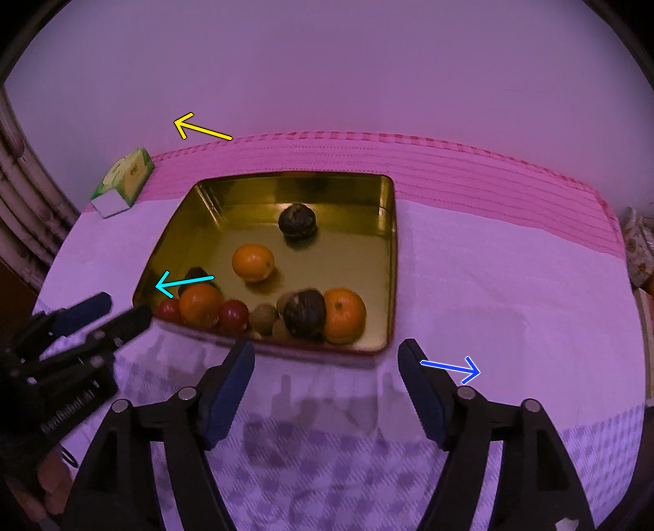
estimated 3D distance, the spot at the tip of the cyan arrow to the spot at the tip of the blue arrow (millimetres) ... 321
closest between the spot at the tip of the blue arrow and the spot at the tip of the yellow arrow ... spot at the tip of the blue arrow
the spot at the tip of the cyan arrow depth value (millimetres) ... 228
